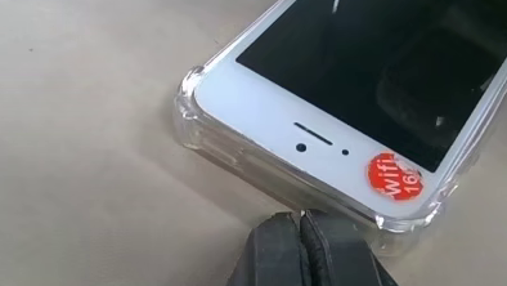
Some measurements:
Quick one: the red sticker narrower than 3 centimetres? Answer in JSON.
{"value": true}

Picture-wise, does getting the red sticker to the white smartphone require moving it down or up? Answer in JSON.
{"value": "up"}

